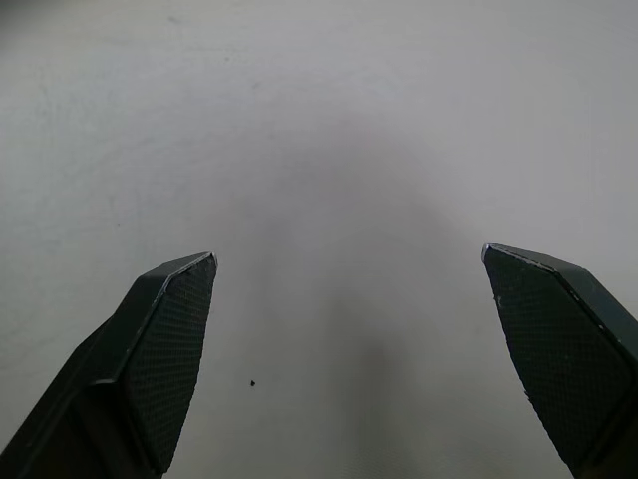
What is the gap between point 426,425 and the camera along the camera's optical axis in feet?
0.358

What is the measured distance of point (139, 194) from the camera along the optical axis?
18.9cm

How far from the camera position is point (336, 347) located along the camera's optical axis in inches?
5.37

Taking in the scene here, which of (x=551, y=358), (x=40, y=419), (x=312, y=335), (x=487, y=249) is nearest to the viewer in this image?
(x=40, y=419)

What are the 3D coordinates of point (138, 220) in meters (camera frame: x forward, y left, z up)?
(0.177, 0.079, 0.008)

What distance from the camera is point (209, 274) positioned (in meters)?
0.100

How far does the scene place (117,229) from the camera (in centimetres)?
17.6

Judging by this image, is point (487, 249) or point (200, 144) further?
point (200, 144)

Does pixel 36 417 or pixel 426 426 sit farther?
pixel 426 426

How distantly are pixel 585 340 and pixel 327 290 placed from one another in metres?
0.094

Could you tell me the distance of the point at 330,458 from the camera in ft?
0.368

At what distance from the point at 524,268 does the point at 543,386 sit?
2.4 centimetres

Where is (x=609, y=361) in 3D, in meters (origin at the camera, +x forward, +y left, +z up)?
(0.060, -0.046, -0.019)

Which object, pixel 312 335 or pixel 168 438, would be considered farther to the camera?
pixel 312 335

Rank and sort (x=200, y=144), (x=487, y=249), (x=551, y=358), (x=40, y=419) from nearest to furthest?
(x=40, y=419) < (x=551, y=358) < (x=487, y=249) < (x=200, y=144)

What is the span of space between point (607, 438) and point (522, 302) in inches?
1.15

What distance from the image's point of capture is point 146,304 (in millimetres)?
68

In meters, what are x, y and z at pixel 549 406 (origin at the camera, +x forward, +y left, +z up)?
(0.074, -0.045, -0.032)

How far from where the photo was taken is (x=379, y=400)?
12.2 centimetres

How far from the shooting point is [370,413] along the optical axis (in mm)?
120

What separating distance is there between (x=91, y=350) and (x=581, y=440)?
0.269ft

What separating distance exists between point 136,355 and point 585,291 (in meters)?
0.077

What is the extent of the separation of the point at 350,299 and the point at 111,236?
0.359ft
